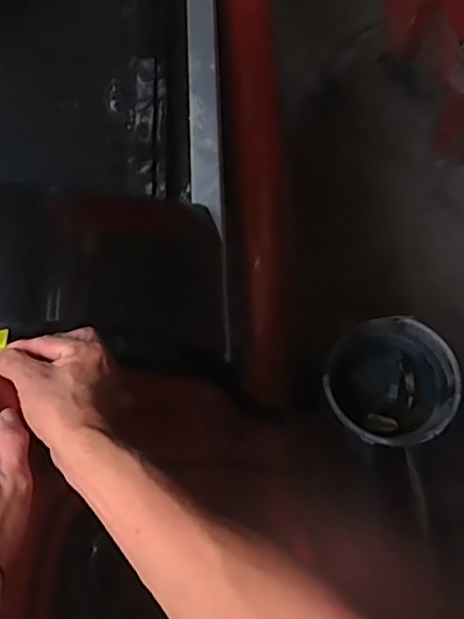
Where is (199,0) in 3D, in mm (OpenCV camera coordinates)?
(-60, -577, 1097)

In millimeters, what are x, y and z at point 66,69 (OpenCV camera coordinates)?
(-308, -446, 1096)

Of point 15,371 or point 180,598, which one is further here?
point 15,371

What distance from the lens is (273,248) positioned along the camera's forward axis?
1.287 m

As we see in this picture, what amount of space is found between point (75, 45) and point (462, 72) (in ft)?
5.634

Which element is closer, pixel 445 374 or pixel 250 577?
pixel 250 577

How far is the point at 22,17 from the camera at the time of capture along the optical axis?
1146 millimetres

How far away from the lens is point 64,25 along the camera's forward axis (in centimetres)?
113.5

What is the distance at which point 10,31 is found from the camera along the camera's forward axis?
1.128 m

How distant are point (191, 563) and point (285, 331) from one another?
37.73 inches

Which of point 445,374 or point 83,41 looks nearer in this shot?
point 83,41

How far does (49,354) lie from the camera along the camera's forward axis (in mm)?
530

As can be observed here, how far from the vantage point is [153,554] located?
41.6 centimetres

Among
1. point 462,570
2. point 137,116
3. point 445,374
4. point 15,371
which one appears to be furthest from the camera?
point 462,570

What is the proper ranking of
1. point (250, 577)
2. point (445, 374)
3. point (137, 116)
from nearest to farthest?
point (250, 577) < point (137, 116) < point (445, 374)

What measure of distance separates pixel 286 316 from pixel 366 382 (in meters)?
0.270

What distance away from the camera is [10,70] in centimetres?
109.3

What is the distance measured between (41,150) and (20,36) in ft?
0.894

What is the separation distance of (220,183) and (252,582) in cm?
71.0

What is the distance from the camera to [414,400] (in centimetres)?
137.6

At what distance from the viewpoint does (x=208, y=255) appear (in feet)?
3.077

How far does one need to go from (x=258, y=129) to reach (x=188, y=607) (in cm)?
93.3

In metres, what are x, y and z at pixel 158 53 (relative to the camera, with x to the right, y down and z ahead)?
(-0.136, -0.474, 1.092)
